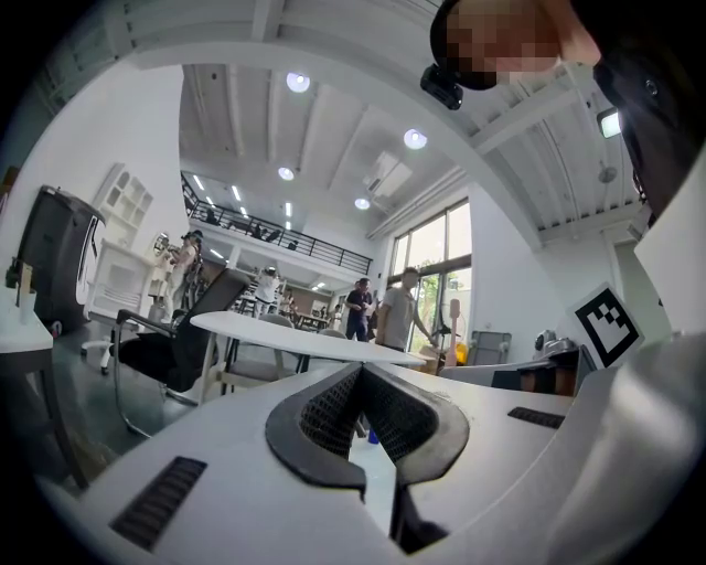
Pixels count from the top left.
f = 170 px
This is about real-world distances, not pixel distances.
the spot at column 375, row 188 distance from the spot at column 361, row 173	3.9 feet.
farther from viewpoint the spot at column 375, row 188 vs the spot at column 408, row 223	The spot at column 408, row 223.
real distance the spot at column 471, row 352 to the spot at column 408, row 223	14.6 feet.
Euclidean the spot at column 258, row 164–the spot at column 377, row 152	14.1 feet.
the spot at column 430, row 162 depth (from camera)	12.8 feet.
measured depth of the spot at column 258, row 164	15.9 feet.
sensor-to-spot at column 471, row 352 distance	7.1 feet.
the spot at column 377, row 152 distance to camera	13.6 feet.
